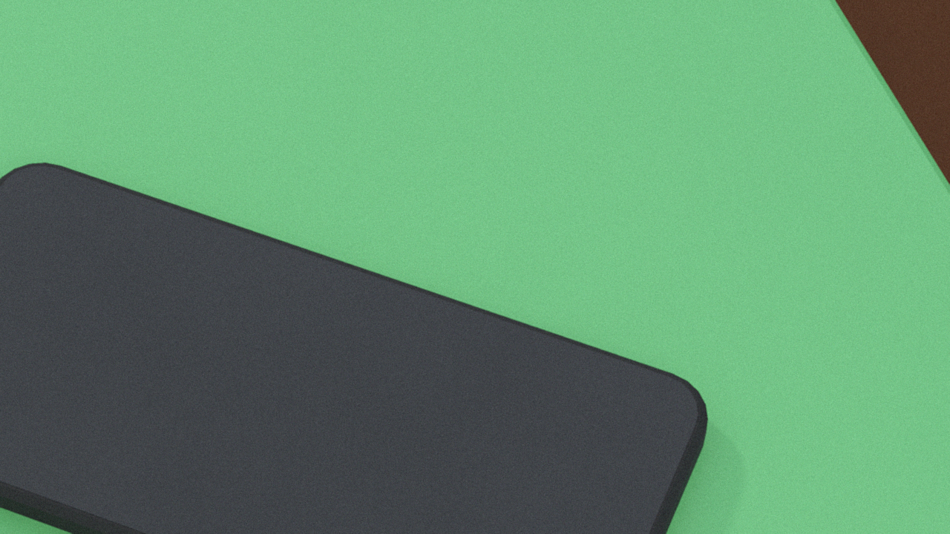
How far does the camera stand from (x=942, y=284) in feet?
2.303

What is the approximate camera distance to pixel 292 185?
0.714 m

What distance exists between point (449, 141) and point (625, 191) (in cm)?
3.7

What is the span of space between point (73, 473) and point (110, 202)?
0.062m

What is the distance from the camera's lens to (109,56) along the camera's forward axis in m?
0.731

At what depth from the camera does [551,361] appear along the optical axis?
682 millimetres

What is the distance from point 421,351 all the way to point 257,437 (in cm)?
3.6

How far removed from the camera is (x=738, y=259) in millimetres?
705

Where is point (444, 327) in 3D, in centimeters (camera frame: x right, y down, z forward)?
(-0.6, 1.2, 68.6)

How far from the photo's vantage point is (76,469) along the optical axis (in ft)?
2.193

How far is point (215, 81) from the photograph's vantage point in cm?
72.8

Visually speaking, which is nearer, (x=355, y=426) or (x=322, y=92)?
(x=355, y=426)

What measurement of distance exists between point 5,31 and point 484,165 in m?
0.104

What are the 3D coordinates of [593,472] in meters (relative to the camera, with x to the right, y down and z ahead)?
(0.022, 0.039, 0.669)

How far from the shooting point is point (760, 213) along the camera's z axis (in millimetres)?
711

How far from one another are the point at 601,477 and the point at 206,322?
83mm

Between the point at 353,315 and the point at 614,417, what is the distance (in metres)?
0.055

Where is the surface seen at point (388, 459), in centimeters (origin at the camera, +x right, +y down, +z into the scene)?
(-1.6, 3.6, 67.0)

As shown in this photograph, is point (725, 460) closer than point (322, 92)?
Yes

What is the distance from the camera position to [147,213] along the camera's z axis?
0.700m
